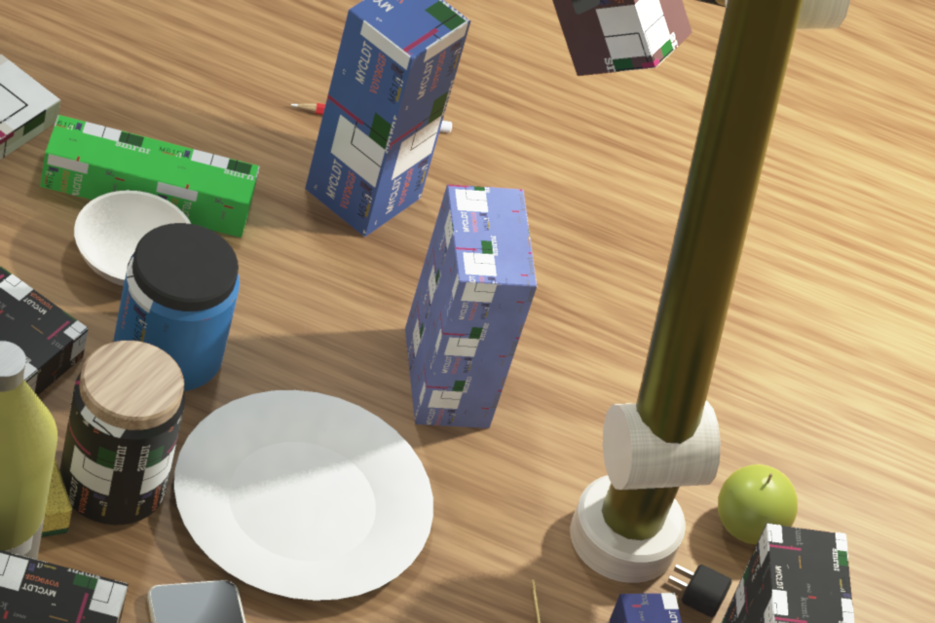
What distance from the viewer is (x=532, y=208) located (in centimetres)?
269.9

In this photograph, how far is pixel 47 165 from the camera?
258.1 centimetres

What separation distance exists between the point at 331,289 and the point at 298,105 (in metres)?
0.201

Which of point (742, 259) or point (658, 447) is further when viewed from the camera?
point (742, 259)

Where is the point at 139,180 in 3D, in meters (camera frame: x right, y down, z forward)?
(-0.265, -0.106, 2.577)

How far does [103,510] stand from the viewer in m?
2.375

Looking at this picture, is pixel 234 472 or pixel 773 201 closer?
pixel 234 472

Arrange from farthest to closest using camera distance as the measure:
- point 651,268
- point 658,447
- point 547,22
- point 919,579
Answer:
1. point 547,22
2. point 651,268
3. point 919,579
4. point 658,447

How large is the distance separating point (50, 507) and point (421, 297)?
1.169 feet

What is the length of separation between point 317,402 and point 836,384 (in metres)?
0.447

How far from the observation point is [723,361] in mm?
2629

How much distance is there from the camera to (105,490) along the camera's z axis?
2.357 meters

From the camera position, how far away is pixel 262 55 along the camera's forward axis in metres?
2.752

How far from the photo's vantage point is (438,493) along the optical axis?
247.9cm

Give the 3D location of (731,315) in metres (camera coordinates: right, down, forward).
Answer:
(0.221, 0.004, 2.665)

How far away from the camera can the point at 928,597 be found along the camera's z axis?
8.237 ft

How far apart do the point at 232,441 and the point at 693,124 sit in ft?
1.907
